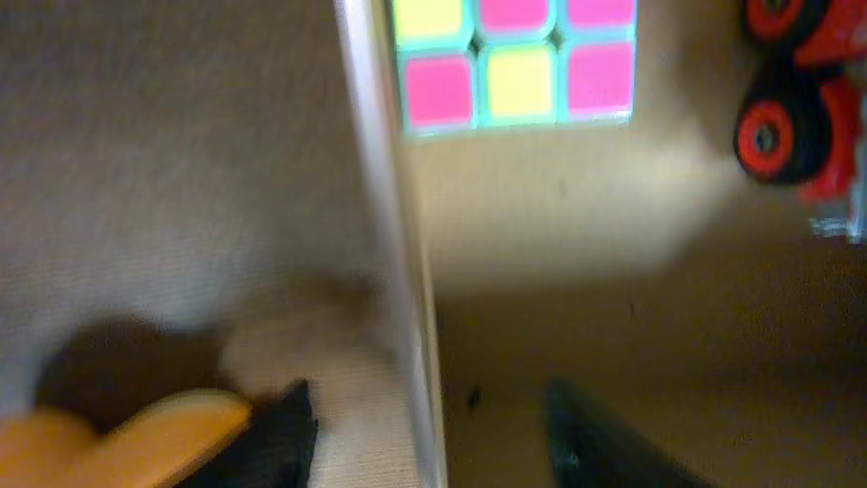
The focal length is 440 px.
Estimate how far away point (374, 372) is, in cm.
19.0
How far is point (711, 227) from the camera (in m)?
0.172
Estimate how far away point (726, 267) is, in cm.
17.7
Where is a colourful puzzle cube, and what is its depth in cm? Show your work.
Pixel: (516, 67)
Edges: (518, 45), (518, 124)
Span in pixels = 124 - 45 = 79 px
Real span ≈ 1.7 cm
Distance from the camera = focal length · real span / span in pixels = 440 · 1.7 / 79 = 9.5 cm
